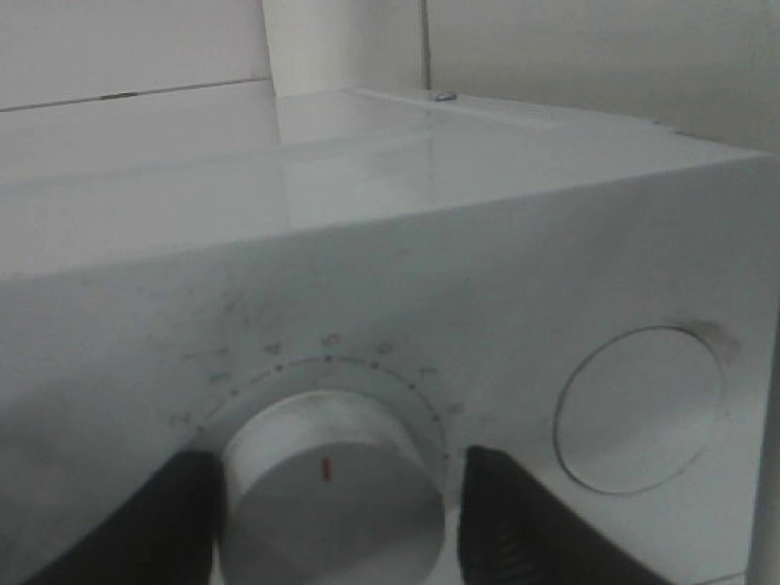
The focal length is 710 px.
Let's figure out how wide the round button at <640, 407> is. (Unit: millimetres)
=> I'd estimate 35mm.
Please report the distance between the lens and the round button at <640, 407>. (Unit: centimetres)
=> I'd estimate 13.7cm.
